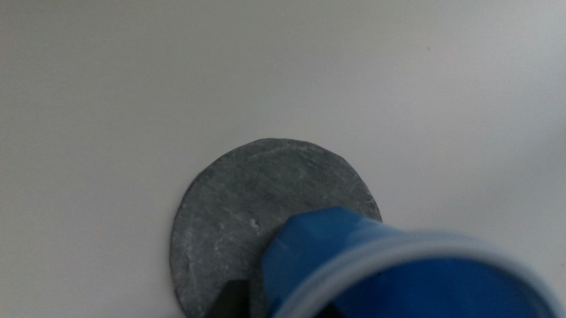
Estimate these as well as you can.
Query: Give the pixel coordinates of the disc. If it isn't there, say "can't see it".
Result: column 248, row 203
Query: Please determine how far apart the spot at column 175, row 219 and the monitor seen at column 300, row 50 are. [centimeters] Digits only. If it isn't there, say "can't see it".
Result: can't see it
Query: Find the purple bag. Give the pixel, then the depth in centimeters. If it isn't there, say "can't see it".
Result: can't see it
